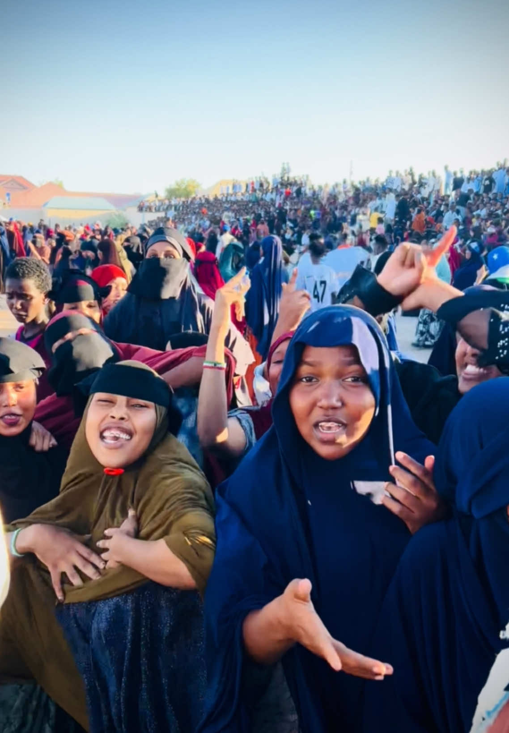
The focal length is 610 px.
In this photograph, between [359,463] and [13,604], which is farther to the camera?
[13,604]

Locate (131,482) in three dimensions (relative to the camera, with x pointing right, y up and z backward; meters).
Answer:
(-0.38, -0.36, -1.91)

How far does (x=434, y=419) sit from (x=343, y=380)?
54 centimetres

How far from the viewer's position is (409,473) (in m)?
1.55

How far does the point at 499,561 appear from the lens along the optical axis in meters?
1.35

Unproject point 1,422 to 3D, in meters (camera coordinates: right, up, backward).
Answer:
(-0.89, -0.20, -2.14)

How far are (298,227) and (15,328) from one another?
11211 millimetres

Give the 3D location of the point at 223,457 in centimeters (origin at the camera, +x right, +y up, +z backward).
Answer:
(-11, -33, -220)

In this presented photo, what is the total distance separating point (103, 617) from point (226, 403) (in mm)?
784

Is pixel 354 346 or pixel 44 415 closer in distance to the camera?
pixel 354 346

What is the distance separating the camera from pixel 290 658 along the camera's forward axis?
5.44 ft

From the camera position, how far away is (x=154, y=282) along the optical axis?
3.66 meters

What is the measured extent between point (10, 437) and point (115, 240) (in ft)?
41.8

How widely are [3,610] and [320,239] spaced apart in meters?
6.43

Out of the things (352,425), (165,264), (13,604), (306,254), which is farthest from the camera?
(306,254)

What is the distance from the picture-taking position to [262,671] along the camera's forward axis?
65.1 inches

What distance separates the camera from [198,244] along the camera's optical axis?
10336mm

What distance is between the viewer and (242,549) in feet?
5.40

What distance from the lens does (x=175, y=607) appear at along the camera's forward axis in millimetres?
1830

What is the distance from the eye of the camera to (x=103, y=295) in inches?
183

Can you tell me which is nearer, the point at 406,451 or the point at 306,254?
the point at 406,451

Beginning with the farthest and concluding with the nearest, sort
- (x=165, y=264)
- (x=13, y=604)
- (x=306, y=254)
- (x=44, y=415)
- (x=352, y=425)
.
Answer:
(x=306, y=254) > (x=165, y=264) > (x=44, y=415) > (x=13, y=604) > (x=352, y=425)

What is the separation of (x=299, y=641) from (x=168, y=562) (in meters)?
0.46
